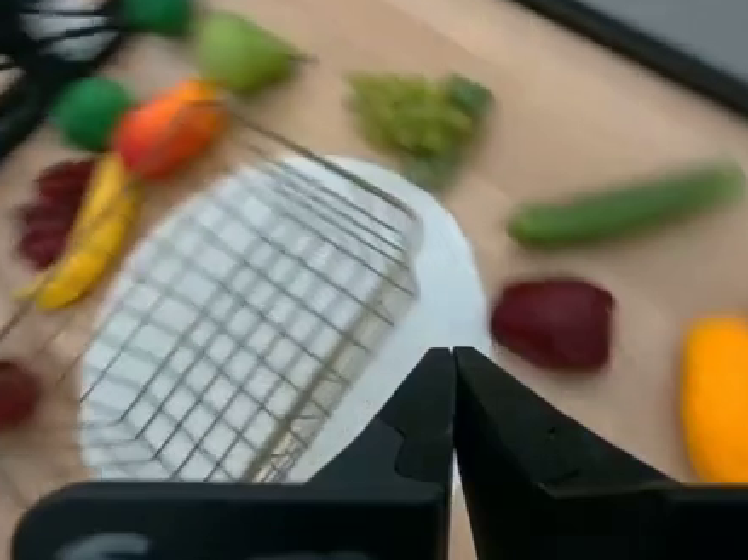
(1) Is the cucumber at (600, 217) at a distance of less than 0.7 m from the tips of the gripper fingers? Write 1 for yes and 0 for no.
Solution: 1
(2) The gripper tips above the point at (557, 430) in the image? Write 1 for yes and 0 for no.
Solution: 1
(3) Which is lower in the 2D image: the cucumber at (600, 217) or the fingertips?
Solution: the fingertips
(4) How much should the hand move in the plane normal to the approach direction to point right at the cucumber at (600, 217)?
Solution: 0.134 m right, then 0.044 m down
